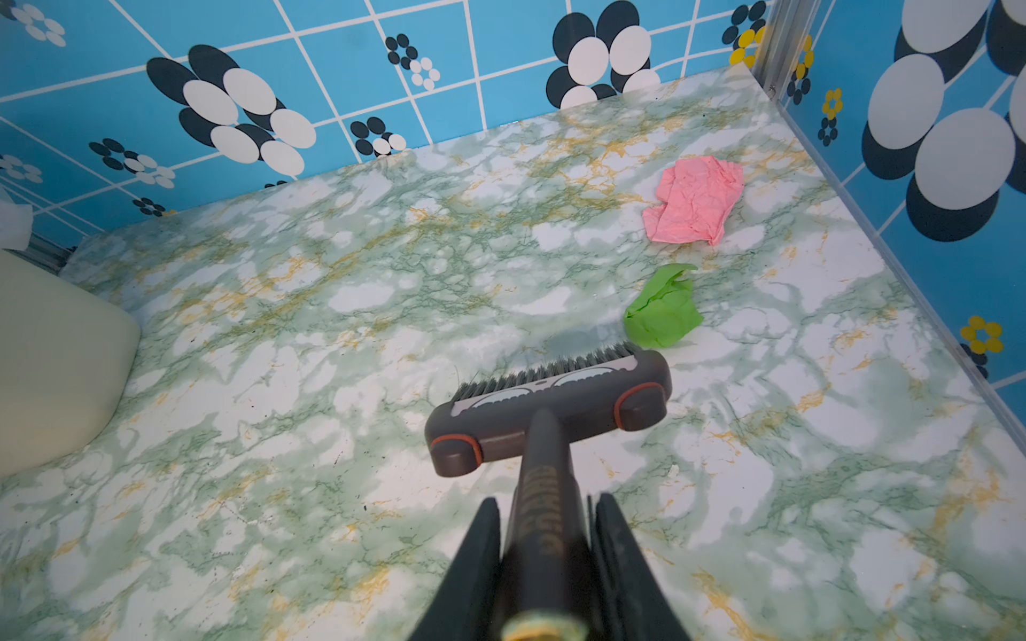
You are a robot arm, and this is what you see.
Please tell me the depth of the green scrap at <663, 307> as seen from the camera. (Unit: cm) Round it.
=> 34 centimeters.
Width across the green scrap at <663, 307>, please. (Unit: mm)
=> 62 millimeters.
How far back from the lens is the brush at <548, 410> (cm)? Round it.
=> 15 centimeters.
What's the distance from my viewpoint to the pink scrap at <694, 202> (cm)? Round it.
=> 38 centimeters.
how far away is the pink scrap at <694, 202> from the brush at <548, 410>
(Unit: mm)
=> 314 millimeters.
